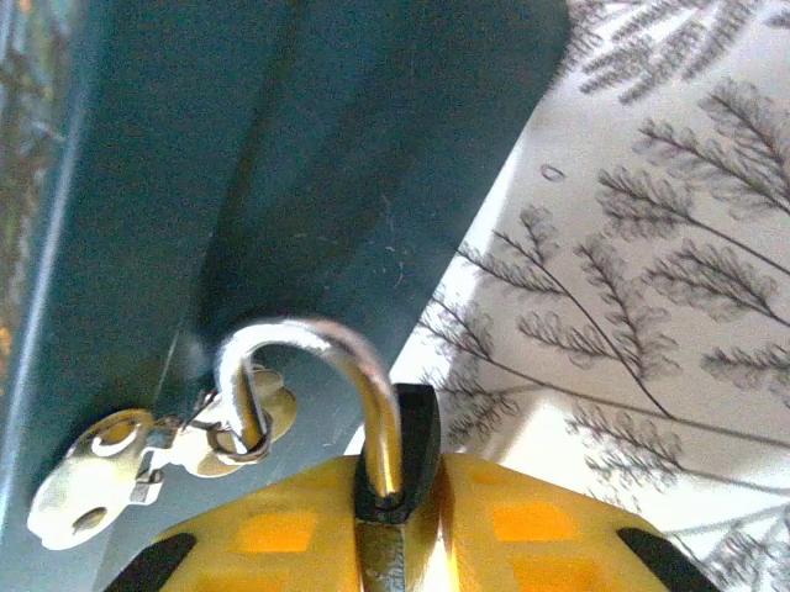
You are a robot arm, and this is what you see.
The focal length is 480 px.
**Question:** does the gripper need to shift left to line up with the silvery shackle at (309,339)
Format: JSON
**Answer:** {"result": true}

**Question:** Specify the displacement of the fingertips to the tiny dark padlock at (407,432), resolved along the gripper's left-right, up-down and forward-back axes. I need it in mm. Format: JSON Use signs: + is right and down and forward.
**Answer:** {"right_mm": 0, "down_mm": -15, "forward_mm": -4}

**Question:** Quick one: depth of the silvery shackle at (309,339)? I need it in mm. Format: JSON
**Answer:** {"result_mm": 69}

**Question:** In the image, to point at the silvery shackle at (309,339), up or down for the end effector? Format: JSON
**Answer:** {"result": "up"}

